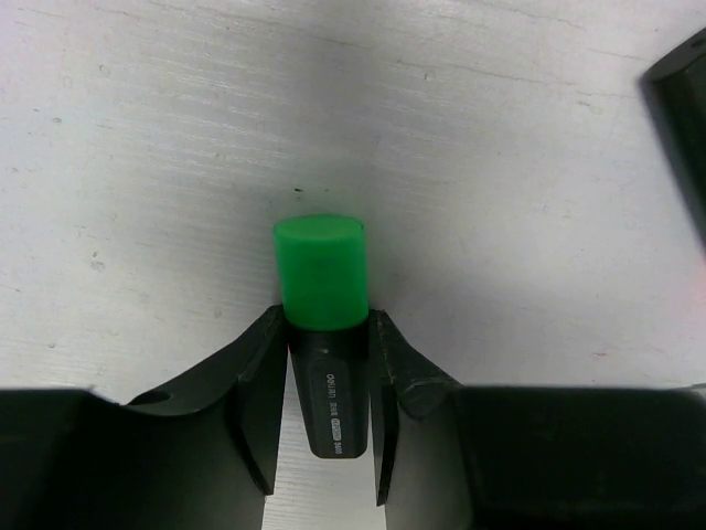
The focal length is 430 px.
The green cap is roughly 25 millimeters across.
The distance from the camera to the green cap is 118 millimeters.
